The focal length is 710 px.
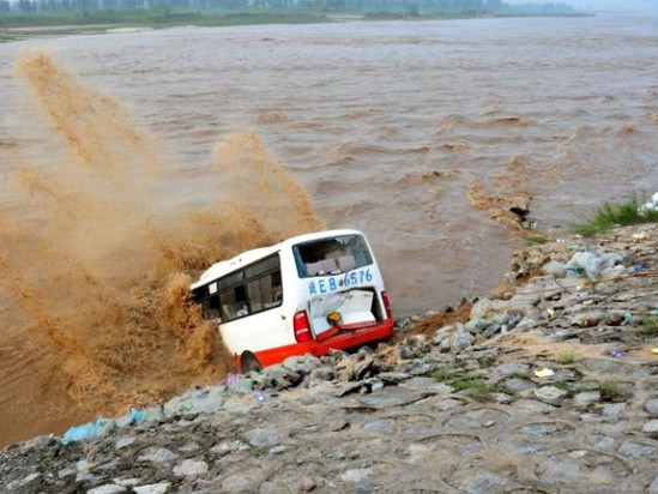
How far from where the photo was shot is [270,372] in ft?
27.1

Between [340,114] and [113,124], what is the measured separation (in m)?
9.87

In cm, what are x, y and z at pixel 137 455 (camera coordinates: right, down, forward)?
(-155, 168, 576)

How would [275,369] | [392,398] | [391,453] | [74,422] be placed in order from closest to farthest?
[391,453], [392,398], [275,369], [74,422]

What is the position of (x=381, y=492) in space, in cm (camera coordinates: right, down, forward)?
(34, 157, 457)

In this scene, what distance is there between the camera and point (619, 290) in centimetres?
873

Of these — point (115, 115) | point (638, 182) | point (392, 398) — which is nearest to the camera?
point (392, 398)

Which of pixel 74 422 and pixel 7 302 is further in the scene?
pixel 7 302

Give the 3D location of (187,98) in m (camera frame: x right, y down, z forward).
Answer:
(-6.76, -7.08, 34.06)

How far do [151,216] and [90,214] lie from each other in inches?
67.2

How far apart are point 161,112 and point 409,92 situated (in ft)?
42.0

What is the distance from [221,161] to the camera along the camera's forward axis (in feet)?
77.8

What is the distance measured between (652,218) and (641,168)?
10.6m

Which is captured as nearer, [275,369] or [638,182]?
[275,369]

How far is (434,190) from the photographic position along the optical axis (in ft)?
69.8

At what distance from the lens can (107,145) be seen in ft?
76.7

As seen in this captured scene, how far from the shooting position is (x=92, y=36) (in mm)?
72475

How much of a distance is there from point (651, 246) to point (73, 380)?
927 centimetres

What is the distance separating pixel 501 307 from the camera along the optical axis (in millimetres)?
9644

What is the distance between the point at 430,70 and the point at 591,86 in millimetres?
10262

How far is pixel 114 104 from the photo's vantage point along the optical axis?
30247 mm

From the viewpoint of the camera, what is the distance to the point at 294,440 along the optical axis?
568 centimetres

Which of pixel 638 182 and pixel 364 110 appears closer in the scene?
pixel 638 182
